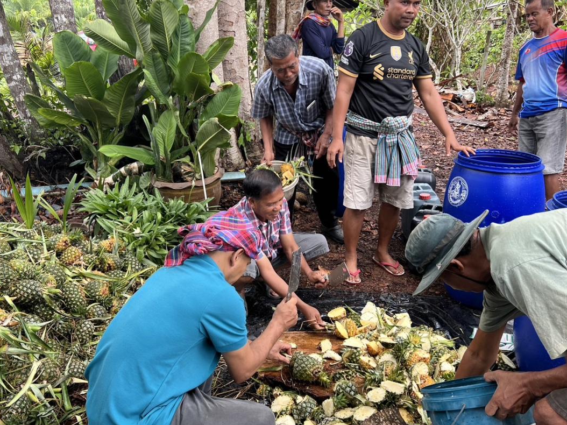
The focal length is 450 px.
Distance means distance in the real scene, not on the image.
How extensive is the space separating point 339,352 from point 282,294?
19.8 inches

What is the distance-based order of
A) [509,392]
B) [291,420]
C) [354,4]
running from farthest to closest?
[354,4] > [291,420] > [509,392]

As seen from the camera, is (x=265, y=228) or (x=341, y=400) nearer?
(x=341, y=400)

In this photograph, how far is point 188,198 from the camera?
4364mm

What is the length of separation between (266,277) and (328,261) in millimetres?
1483

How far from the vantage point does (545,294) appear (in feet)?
4.96

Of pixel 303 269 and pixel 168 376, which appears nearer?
pixel 168 376

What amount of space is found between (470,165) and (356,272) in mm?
1216

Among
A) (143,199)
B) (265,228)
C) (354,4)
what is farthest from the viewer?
(354,4)

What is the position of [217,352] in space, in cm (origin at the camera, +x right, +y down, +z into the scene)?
(-28, 59, 193)

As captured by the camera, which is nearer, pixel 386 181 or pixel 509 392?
pixel 509 392

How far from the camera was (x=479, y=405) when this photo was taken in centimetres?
181

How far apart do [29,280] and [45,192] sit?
2.54 metres

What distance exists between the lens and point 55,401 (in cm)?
248

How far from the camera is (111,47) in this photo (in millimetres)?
4695

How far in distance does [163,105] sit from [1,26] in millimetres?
2734

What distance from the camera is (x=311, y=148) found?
4431mm

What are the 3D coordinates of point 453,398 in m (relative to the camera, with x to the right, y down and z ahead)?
(0.69, 0.75, 1.84)

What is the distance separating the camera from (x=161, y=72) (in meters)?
4.49

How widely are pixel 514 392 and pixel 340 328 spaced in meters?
1.29

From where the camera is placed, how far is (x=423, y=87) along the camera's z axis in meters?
3.69

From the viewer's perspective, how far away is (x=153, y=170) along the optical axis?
4647 millimetres

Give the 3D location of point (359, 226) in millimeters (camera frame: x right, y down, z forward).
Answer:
(635, 118, 3787)
